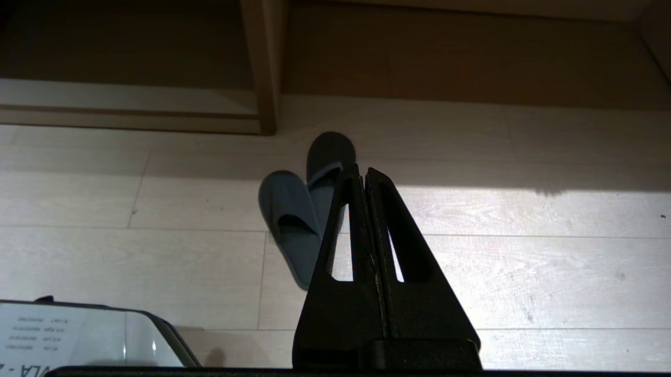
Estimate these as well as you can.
The range from the camera to the surface at <408, 72> is 0.967 meters.
In camera coordinates, the surface at <424, 122> has a depth of 0.892 meters.
The camera is separated from the surface at <597, 81> by 1.008 meters.
Comparing the surface at <179, 320> with the surface at <570, 210>, the object at greater depth is the surface at <570, 210>.
